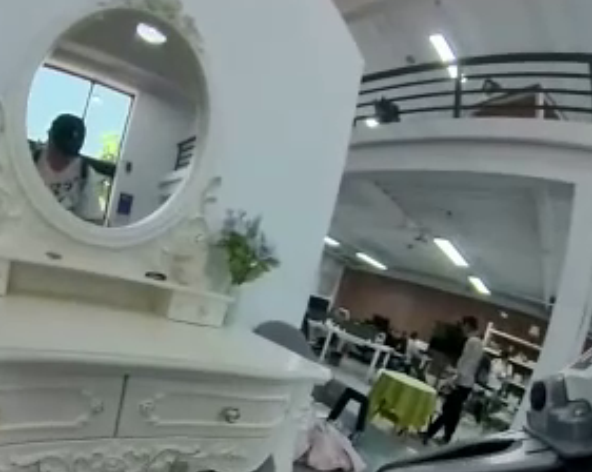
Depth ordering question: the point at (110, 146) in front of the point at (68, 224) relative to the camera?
nope

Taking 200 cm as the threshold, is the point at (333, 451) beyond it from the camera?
nope

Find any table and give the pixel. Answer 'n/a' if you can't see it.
(43, 407)

